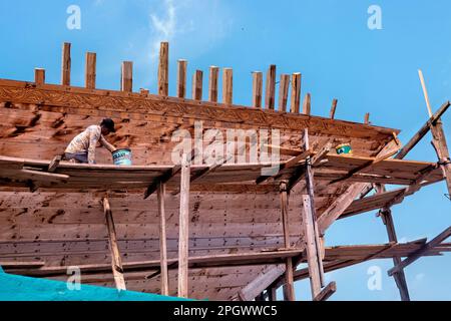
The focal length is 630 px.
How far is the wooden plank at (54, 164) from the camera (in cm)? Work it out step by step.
Endpoints: (60, 154), (49, 171)
Actual span ≈ 26.8 cm
Apparent span = √((60 - 49)² + (171 - 154)²) = 20 px
Depth = focal length × actual span / apparent span = 630 × 26.8 / 20 = 844.2 cm
